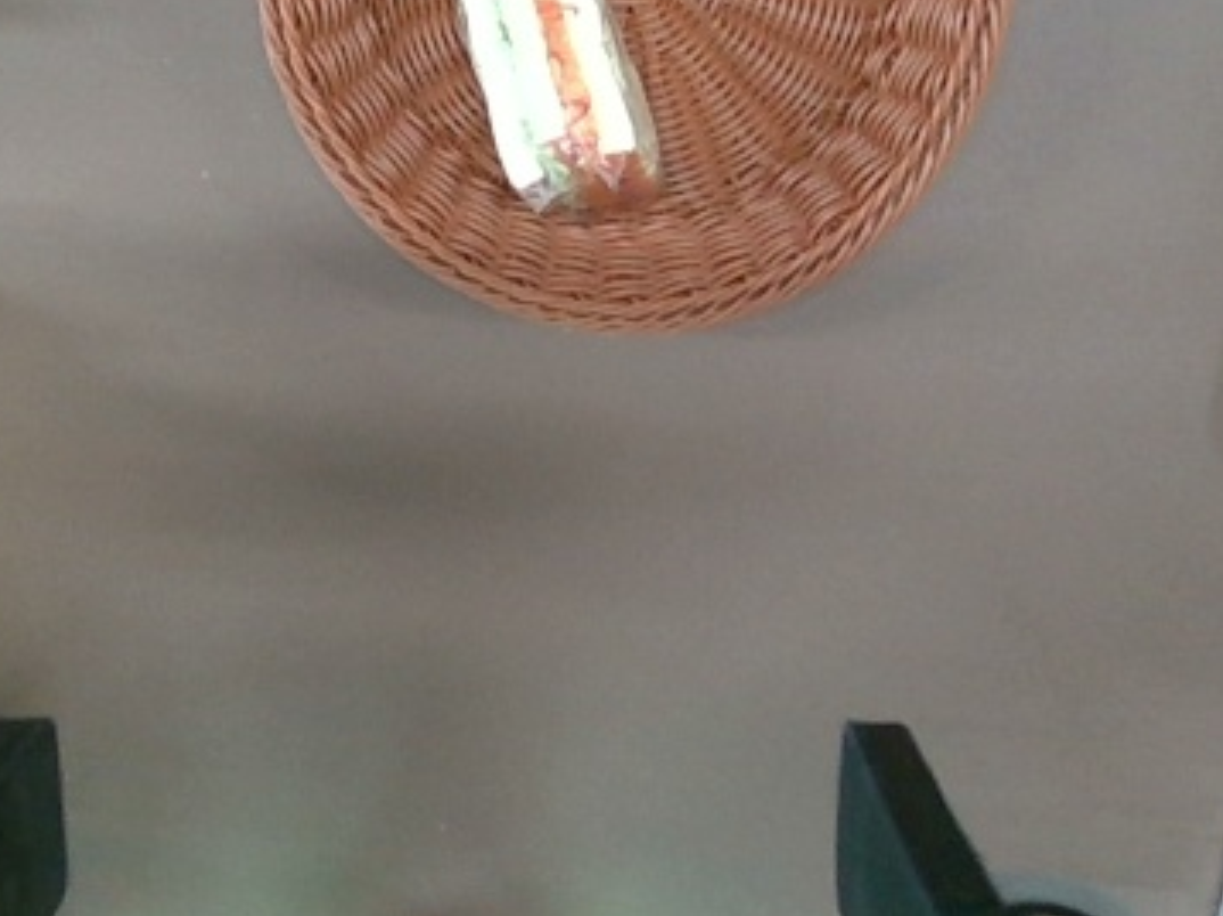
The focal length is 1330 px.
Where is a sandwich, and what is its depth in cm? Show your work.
Pixel: (551, 35)
Edge pixels: (471, 59), (610, 12)
Span in pixels = sqrt((610 - 471)**2 + (59 - 12)**2) = 147 px
True span ~ 5.3 cm
Depth = focal length * true span / span in pixels = 1330 * 5.3 / 147 = 48.0 cm
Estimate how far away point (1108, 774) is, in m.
0.653
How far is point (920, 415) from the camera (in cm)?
60.9
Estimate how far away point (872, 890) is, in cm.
13.1
